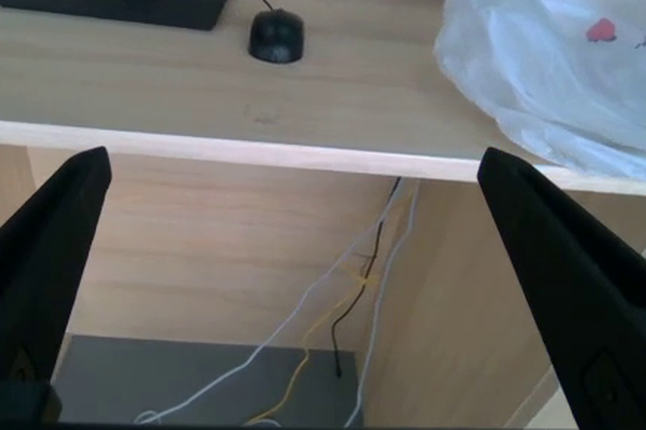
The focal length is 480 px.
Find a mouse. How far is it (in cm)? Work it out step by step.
Location: (278, 34)
Opposite edges: (250, 36), (303, 36)
Size in pixels = 303 - 250 = 53 px
Actual size: about 5.1 cm
Depth = focal length * actual size / size in pixels = 480 * 5.1 / 53 = 46.2 cm
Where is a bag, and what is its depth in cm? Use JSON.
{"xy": [586, 49], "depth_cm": 31.5}
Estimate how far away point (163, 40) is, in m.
0.470
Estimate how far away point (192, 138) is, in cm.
33.5
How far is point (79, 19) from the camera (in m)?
0.493
